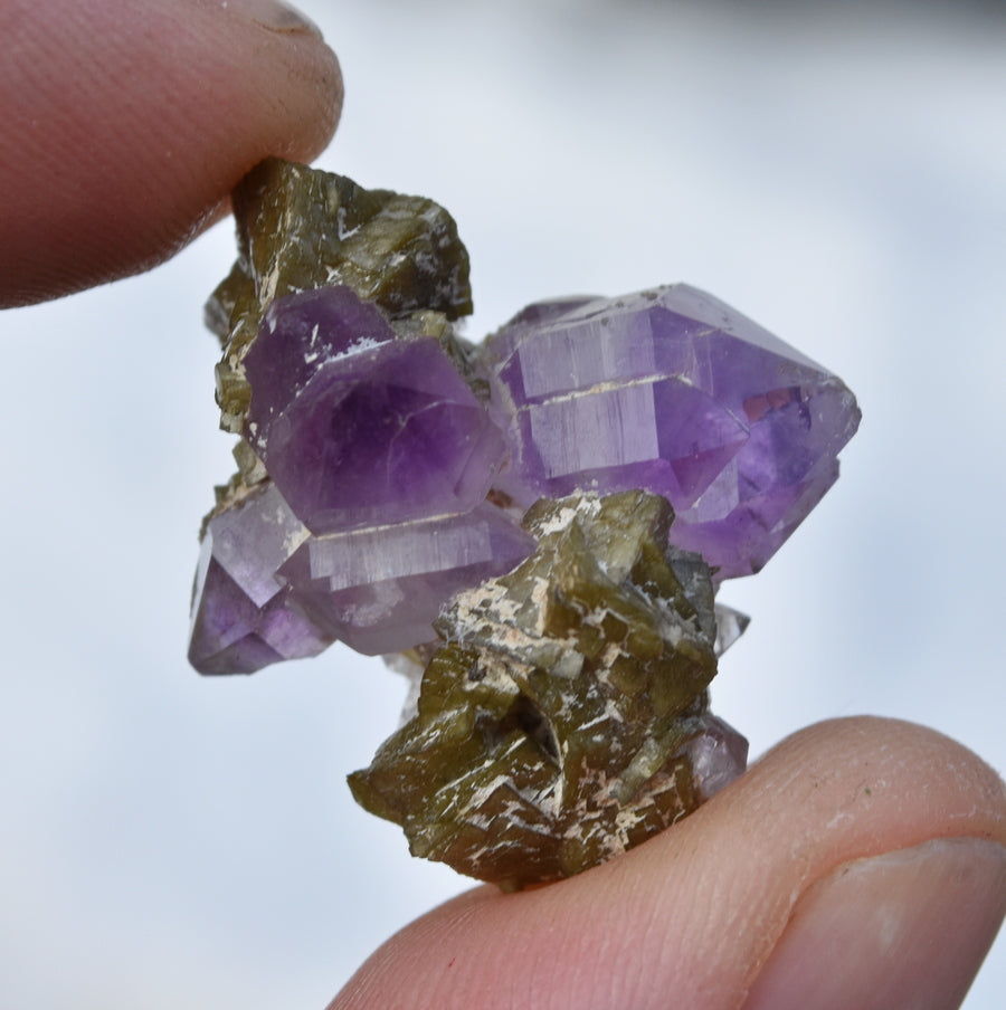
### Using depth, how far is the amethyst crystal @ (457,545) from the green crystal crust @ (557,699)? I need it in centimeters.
0.8 centimeters

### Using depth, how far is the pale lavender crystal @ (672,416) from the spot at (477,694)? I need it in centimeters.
1.4 centimeters

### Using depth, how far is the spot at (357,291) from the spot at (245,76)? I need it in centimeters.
1.3 centimeters

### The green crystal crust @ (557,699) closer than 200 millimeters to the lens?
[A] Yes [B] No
A

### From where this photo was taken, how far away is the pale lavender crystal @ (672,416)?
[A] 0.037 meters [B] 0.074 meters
B

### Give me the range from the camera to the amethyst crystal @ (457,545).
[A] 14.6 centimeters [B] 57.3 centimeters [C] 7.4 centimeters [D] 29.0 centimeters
C

